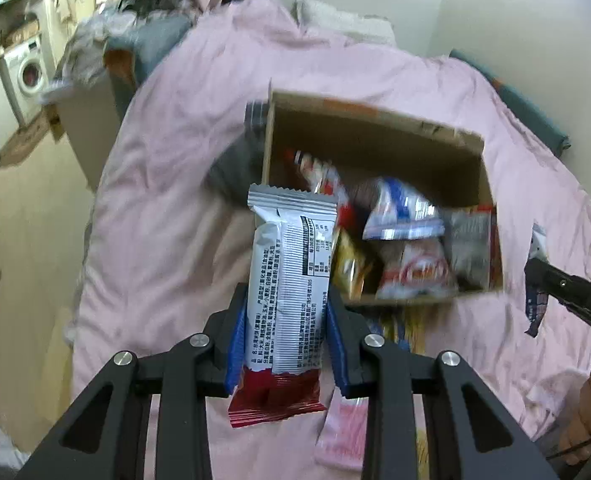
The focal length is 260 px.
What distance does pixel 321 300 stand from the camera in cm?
10.5

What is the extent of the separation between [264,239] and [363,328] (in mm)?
51

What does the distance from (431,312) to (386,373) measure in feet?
0.898

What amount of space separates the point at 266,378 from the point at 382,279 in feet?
0.687

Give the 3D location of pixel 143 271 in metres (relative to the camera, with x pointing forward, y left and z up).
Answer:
(0.263, 0.176, -0.039)

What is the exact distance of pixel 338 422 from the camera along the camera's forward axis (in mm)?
203

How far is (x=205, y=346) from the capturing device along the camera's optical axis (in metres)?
0.074

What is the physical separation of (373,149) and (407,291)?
0.564 feet

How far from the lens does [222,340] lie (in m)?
0.078

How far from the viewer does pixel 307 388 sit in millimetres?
98

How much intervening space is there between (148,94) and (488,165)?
75.4 cm

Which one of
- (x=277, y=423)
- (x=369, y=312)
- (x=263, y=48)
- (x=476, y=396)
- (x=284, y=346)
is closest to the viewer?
(x=476, y=396)

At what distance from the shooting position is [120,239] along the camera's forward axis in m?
0.273

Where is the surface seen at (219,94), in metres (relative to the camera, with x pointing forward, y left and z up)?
(0.446, 0.151, 0.290)

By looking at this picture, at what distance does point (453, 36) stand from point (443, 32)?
0.107 metres

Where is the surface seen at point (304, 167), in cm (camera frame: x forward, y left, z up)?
(24.9, -1.0, 7.1)

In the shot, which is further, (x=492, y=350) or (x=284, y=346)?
(x=492, y=350)

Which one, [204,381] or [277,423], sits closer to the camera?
[204,381]

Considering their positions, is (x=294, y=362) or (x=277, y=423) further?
(x=277, y=423)

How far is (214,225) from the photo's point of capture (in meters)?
0.312

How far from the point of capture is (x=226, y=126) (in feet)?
1.431

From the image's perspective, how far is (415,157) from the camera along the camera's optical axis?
0.988ft

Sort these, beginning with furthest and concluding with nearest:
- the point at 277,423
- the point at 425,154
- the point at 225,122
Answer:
the point at 225,122, the point at 425,154, the point at 277,423
